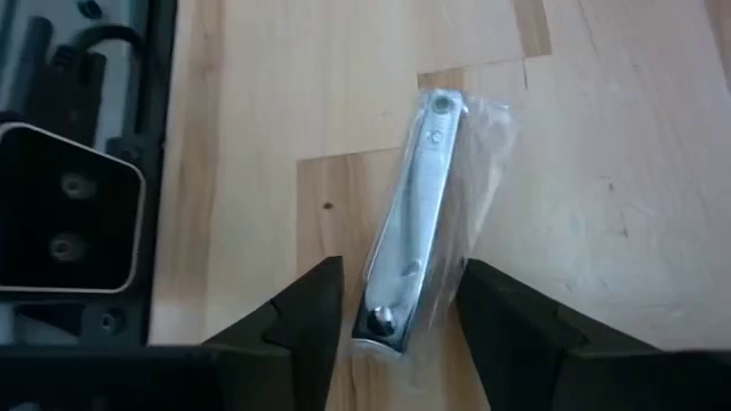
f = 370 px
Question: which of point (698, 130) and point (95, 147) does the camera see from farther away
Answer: point (95, 147)

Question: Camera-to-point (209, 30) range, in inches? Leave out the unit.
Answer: 4.2

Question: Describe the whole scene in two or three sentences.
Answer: A shiny metal nail clipper in a clear plastic wrapper lies on a light wooden surface. Two black gripper fingers reach in from the bottom of the view, on either side of it. Dark equipment with a rounded black panel is visible along the left side.

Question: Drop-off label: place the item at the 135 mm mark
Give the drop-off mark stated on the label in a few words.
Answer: 135 mm

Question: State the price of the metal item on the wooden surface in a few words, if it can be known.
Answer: Can't tell from the photo.

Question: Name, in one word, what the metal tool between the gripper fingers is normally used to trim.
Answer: Nails

